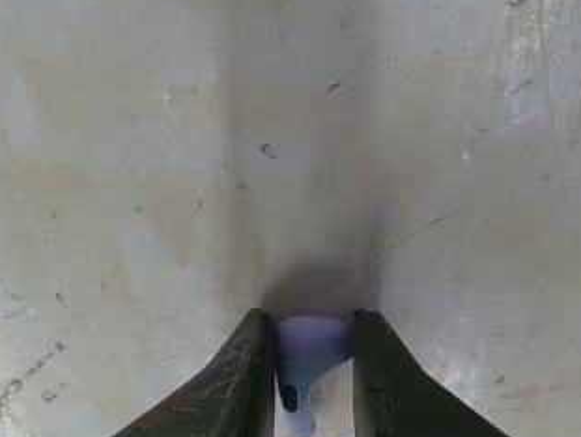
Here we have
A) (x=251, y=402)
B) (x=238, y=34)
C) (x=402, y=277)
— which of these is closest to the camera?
(x=251, y=402)

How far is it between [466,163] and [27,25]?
0.079 m

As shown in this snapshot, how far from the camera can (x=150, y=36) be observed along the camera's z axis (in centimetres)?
12.4

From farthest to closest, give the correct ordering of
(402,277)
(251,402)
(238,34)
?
(402,277)
(238,34)
(251,402)

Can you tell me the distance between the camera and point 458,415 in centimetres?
9.0

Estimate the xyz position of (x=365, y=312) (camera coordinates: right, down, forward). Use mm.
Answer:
(15, 19, 143)

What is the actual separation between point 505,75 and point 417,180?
2.4 cm

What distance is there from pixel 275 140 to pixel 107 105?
3.0cm

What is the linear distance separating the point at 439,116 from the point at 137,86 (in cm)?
5.3

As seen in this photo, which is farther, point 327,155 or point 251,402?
point 327,155

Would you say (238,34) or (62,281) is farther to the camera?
(62,281)

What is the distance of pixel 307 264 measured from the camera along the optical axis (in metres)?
0.144

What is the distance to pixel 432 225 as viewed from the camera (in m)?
0.138

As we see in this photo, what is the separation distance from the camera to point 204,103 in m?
0.129

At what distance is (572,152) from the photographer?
12.8 cm

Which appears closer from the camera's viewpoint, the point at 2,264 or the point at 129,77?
the point at 129,77

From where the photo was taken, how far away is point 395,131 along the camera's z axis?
0.423 ft

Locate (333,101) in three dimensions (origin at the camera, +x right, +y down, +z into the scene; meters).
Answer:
(0.008, -0.020, 0.127)

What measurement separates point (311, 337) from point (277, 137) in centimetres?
4.0

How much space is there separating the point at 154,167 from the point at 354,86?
0.129ft

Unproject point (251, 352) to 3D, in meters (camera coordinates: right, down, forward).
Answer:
(-0.006, 0.021, 0.118)

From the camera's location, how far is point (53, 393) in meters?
0.164

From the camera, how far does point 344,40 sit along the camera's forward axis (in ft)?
0.399
